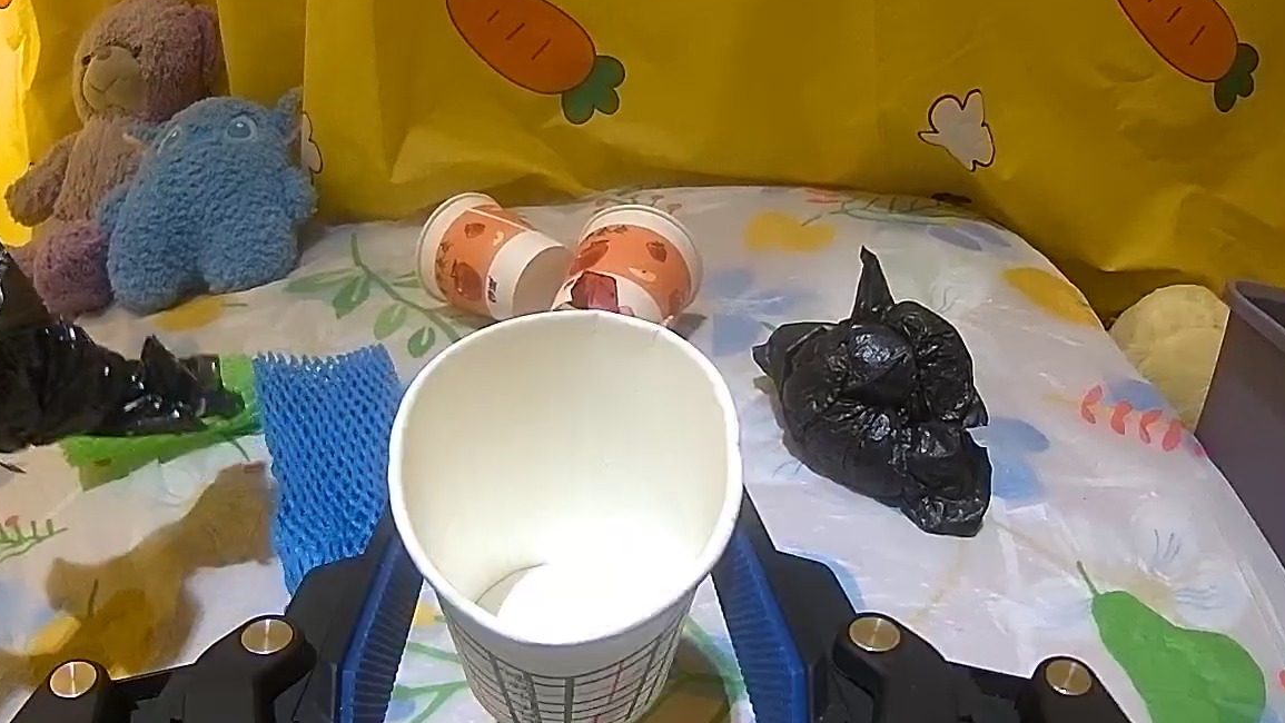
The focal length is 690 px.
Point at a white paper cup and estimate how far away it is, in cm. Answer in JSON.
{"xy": [487, 260], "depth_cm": 37.8}
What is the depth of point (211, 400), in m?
0.219
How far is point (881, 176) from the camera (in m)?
0.463
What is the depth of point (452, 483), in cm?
12.9
